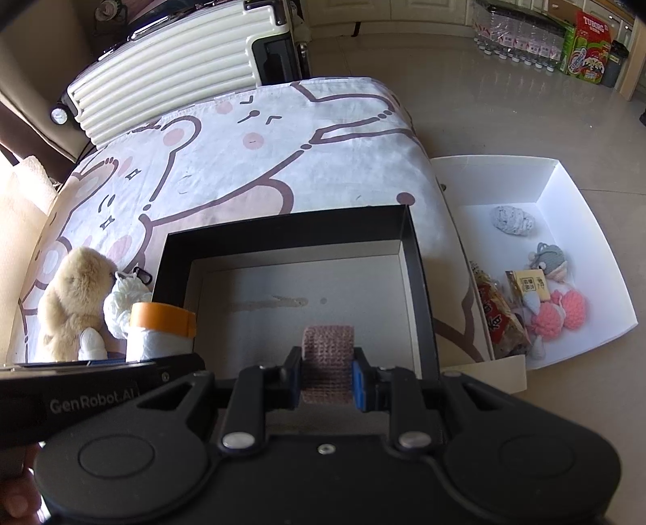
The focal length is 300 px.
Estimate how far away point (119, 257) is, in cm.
31.9
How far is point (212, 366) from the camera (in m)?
0.241
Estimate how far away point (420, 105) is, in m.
0.660
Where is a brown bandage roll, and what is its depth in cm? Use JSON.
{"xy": [328, 347], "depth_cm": 12.8}
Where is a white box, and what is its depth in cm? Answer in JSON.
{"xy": [479, 183], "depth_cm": 43.9}
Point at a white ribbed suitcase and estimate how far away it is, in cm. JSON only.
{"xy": [180, 61], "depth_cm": 37.4}
